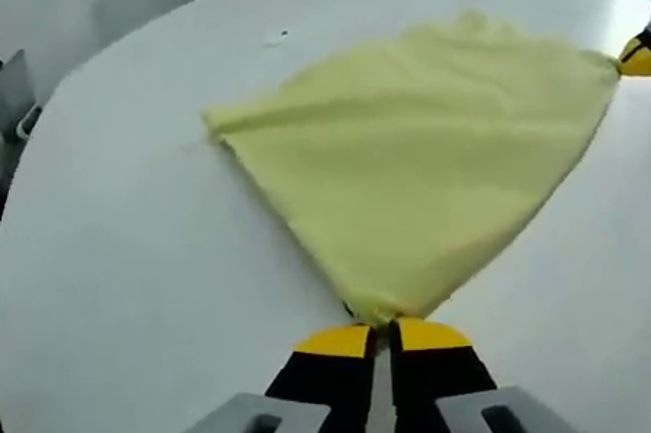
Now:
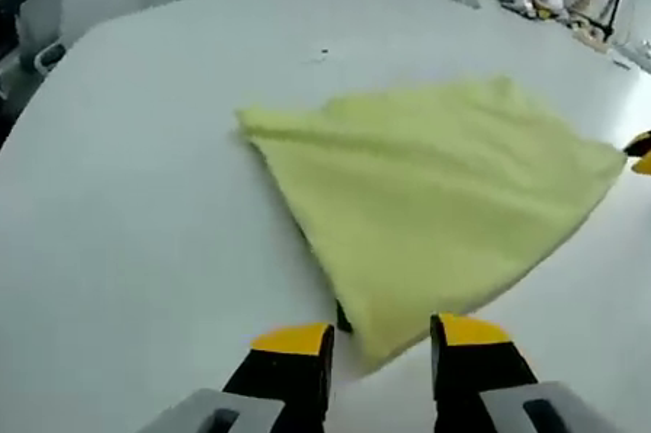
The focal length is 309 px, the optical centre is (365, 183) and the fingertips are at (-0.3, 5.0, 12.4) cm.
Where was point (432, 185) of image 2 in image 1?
[414, 133]
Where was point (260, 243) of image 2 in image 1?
[245, 241]
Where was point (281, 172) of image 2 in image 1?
[252, 162]
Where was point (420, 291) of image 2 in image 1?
[425, 249]
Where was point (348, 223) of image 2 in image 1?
[329, 195]
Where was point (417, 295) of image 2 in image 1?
[420, 255]
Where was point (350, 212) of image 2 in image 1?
[330, 184]
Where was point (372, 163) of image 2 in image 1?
[346, 127]
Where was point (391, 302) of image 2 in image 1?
[394, 269]
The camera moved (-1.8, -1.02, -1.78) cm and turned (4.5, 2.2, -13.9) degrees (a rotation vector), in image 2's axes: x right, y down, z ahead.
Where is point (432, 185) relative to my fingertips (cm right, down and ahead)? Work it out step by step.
In image 1: (414, 133)
Lens distortion: small
With the camera's turn undone = (414, 133) rotated by (-4.5, -2.2, 13.9) degrees = (409, 169)
Shift in x = 409 - 432 = -23 px
Pixels from centre = 409 - 365 = 44 px
Depth = (focal length · move right - pixels from centre · move ahead) / shift = (309 · (-1.8) - 44 · (-1.78)) / (-23) = (-556.2 - (-78.32)) / (-23) = -477.88 / (-23) = 20.8 cm
Right of the camera = (x - centre x) · depth / focal length = (432 - 365) · 20.8 / 309 = 4.5 cm
Down from the camera = (y - centre y) · depth / focal length = (185 - 183) · 20.8 / 309 = 0.1 cm
Offset = (right, down, depth) - fingertips = (4.5, 0.1, 20.8) - (-0.3, 5.0, 12.4) = (4.8, -4.9, 8.4) cm
Is that point where the fingertips would close? no
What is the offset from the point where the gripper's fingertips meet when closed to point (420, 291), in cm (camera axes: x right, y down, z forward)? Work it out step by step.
In image 1: (425, 249)
Lens distortion: too large to triangulate
Depth by eye ≈ 15.6 cm
Right of the camera ≈ 3.0 cm
Down from the camera ≈ 5.8 cm
Offset = (right, down, depth) - fingertips = (3.0, 5.8, 15.6) - (-0.3, 5.0, 12.4) = (3.3, 0.8, 3.2) cm
Is that point where the fingertips would close? no
